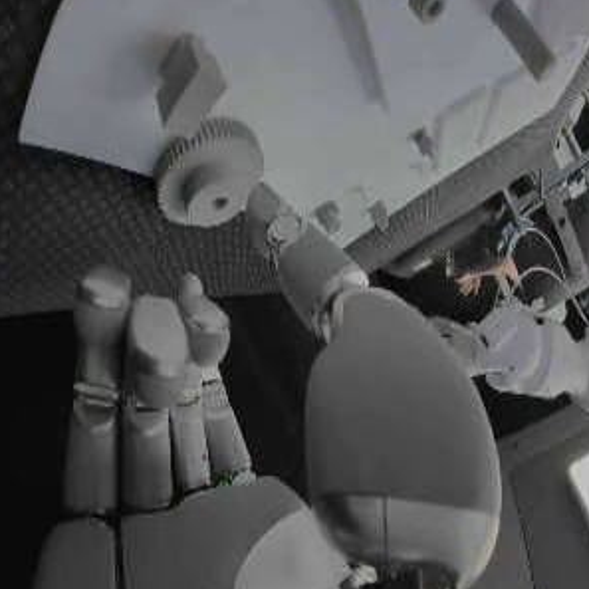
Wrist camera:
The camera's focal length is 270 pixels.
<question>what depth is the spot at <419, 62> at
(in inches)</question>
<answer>5.2</answer>
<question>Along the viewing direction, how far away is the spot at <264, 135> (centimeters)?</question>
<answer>14.4</answer>
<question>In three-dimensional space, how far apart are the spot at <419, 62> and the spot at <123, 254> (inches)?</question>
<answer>8.6</answer>
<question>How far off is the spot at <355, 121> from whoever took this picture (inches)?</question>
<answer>6.5</answer>
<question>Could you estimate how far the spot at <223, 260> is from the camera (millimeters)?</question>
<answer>264</answer>
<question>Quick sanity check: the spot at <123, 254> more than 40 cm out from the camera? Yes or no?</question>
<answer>No.</answer>
